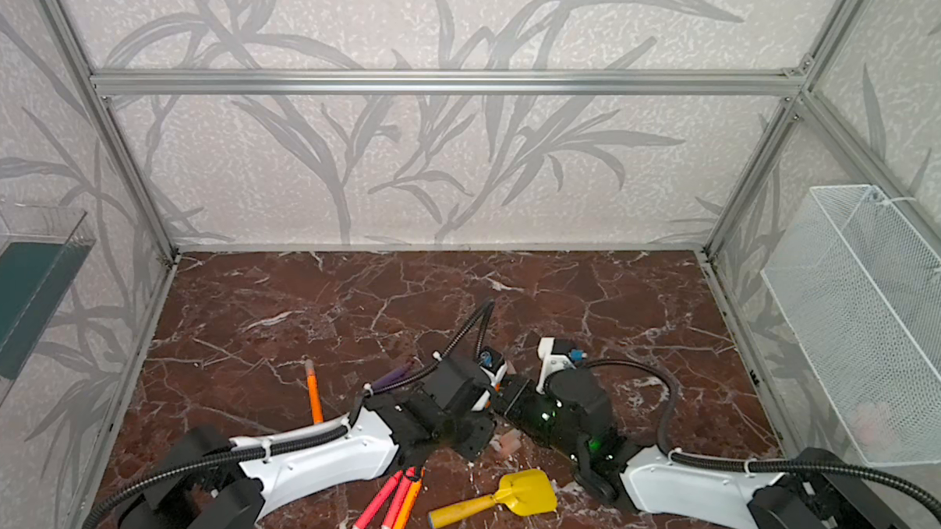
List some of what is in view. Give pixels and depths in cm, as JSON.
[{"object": "yellow toy shovel", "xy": [528, 492], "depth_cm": 89.8}]
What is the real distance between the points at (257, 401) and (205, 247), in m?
0.434
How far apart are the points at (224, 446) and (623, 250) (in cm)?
99.4
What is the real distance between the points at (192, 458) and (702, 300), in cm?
103.4
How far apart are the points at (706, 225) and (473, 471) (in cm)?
75.8
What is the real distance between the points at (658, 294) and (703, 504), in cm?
67.0
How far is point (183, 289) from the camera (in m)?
1.170
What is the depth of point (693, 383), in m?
1.030
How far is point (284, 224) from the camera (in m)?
1.238
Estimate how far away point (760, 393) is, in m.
1.040
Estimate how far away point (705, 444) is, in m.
0.959
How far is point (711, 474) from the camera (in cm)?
55.5
